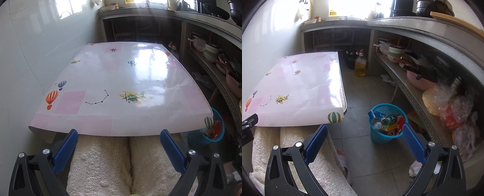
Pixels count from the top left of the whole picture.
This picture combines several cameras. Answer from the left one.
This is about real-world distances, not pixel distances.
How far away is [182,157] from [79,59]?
59.8cm

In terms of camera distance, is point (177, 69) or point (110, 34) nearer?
point (177, 69)

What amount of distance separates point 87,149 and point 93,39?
1011mm

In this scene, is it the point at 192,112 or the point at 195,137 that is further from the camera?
the point at 195,137

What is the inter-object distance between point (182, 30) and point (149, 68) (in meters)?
0.97

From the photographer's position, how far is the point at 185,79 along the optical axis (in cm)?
29.3

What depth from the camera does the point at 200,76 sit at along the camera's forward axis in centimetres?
93.0

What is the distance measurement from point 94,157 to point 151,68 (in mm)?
333

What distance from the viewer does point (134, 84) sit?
0.30 m

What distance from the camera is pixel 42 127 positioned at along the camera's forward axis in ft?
0.73

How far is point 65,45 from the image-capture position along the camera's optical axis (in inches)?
19.80

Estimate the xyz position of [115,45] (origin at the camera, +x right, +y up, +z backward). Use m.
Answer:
(-0.032, 0.336, -0.590)

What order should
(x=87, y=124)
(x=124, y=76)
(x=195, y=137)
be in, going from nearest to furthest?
(x=87, y=124) → (x=124, y=76) → (x=195, y=137)

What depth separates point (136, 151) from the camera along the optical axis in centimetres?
20.7

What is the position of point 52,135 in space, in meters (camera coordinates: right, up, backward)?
(-0.325, -0.176, -0.381)

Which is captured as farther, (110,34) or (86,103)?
(110,34)

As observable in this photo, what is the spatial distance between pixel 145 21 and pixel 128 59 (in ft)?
3.92

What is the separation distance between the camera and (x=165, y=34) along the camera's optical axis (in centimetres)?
118.4

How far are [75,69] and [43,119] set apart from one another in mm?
276

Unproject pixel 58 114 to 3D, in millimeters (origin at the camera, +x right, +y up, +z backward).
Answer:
(-178, -46, -250)

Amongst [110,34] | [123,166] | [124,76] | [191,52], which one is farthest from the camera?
[110,34]

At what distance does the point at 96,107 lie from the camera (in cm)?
25.4

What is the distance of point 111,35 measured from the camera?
134.0 centimetres
